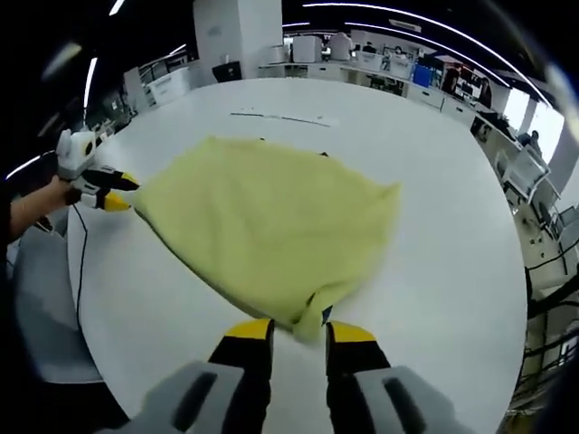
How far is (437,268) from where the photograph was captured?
156mm

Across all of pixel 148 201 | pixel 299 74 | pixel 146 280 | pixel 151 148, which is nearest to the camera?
pixel 146 280

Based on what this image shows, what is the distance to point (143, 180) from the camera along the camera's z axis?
0.274 m

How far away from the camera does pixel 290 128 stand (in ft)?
1.098

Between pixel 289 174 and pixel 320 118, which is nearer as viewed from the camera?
pixel 289 174

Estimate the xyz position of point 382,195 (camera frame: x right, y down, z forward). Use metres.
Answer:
(0.101, -0.044, 0.210)

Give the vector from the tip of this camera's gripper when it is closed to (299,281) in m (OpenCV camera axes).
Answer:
(-0.009, -0.014, 0.027)

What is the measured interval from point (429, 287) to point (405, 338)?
5.6 cm

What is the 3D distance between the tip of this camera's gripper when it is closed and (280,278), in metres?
0.043

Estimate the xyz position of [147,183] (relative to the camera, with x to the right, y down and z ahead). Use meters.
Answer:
(-0.280, -0.092, 0.264)

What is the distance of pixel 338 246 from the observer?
175 millimetres

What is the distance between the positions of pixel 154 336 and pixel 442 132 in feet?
2.419

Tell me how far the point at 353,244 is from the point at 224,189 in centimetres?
16.9

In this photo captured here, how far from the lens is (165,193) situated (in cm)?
23.5

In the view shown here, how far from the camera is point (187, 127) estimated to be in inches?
16.31

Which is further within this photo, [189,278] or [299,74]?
[299,74]

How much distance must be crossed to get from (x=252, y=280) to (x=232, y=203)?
0.100 meters

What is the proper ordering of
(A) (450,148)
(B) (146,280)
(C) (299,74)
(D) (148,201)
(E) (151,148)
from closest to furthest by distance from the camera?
(B) (146,280) → (D) (148,201) → (A) (450,148) → (E) (151,148) → (C) (299,74)

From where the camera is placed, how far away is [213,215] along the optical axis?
20.4 centimetres

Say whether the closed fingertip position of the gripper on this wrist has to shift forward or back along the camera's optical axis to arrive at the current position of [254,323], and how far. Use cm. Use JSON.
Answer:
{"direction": "back", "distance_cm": 2.8}

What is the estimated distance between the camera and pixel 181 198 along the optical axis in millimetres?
225

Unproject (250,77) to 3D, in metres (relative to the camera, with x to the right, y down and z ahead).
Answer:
(-0.648, -2.121, 1.902)

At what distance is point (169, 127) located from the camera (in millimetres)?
447

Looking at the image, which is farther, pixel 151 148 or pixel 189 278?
pixel 151 148

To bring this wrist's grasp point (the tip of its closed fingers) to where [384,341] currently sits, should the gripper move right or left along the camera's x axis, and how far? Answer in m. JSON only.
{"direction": "right", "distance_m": 0.059}

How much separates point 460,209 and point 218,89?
1.168 m
